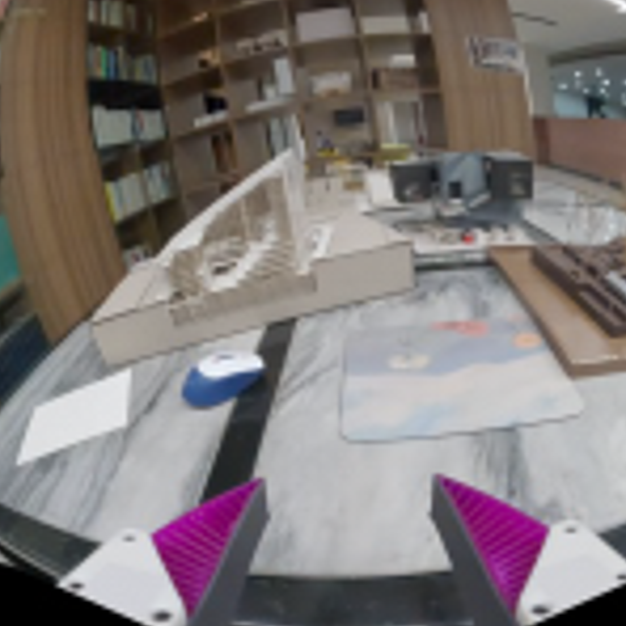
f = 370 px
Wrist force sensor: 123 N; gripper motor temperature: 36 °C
Prompt: Camera-to-spot at <243, 522> range in m? A rough figure will do.
Response: The camera is 0.11 metres from the spot at <243, 522>.

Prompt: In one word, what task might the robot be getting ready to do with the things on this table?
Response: Tidying

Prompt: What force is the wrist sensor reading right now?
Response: The wrist force sensor is reading 123 N.

Prompt: Camera-to-spot at <171, 137> range in m? A rough figure will do.
Response: Looks like 2.67 metres.

Prompt: For my depth test, please say which of the spot at <408, 44> and the pale rectangular mouse mat located at <429, 378> is the farther object.
Response: That would be the spot at <408, 44>.

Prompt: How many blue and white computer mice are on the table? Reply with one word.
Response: One

Prompt: is the camera less than 0.17 metres away from the spot at <585, 408>
Response: No.

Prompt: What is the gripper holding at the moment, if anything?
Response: Nothing, it's empty

